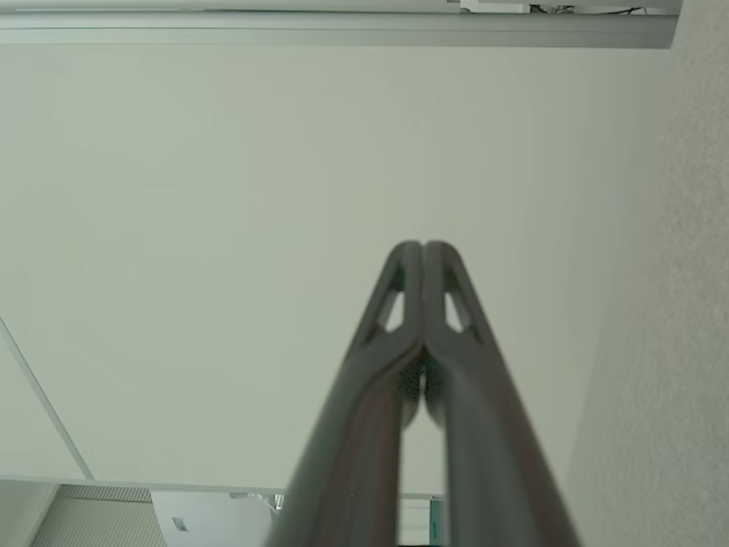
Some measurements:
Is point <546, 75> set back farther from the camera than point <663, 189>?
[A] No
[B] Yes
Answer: B
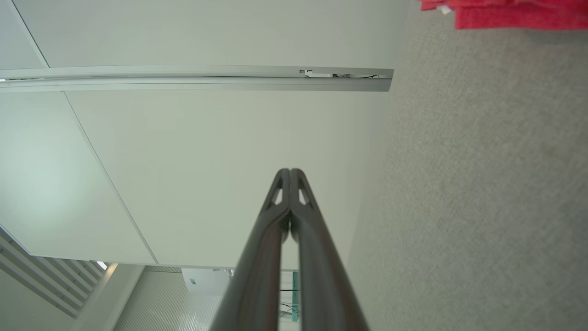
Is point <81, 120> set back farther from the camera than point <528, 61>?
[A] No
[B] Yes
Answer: B
